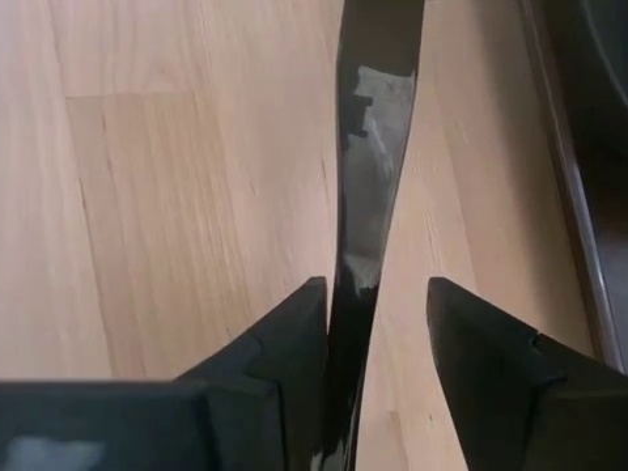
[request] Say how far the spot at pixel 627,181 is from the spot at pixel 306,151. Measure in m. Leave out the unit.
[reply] 0.160
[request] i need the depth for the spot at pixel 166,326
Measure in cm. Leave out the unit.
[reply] 14.2
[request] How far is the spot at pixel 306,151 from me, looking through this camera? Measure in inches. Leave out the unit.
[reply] 6.4
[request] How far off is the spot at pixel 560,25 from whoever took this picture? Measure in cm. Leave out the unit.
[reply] 16.4
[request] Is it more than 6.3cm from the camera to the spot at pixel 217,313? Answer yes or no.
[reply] yes
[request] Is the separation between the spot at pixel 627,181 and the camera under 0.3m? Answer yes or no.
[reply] yes
